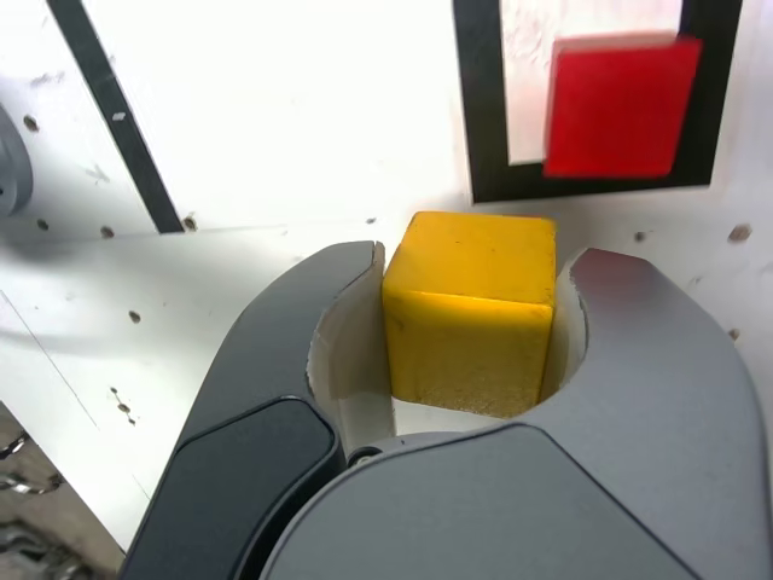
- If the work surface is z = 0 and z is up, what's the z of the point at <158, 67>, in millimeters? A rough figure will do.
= 0
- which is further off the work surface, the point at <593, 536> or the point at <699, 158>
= point at <593, 536>
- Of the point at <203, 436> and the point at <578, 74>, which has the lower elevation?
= point at <578, 74>
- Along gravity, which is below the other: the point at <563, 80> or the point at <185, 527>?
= point at <563, 80>
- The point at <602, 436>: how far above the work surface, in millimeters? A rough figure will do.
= 167
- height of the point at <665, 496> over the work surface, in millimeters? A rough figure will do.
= 175
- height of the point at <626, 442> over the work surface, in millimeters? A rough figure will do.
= 168
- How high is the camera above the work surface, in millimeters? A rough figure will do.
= 213
